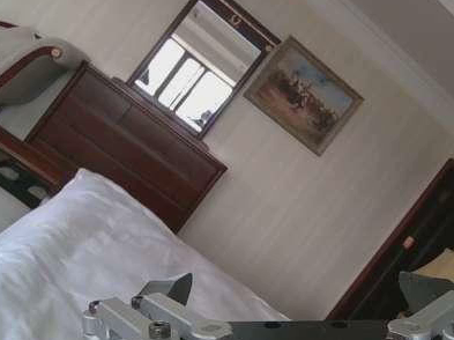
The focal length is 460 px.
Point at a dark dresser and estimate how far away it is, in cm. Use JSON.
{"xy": [99, 127], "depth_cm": 295.3}
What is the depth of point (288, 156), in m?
3.734
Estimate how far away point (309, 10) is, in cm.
359.7
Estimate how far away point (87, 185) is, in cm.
149.0
